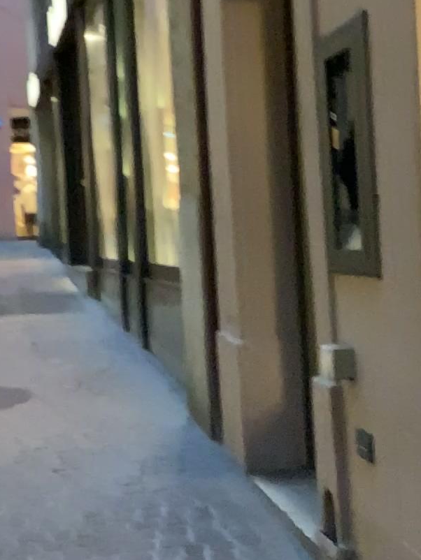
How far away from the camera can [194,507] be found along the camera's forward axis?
160 inches

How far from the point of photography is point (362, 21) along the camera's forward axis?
269cm

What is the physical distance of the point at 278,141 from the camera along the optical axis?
429 cm

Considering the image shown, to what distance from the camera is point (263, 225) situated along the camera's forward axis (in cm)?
455

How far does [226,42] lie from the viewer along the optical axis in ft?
14.8

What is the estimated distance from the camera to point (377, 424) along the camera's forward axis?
2820 mm

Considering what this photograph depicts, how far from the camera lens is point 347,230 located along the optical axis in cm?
290

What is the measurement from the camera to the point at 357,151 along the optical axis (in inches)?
110
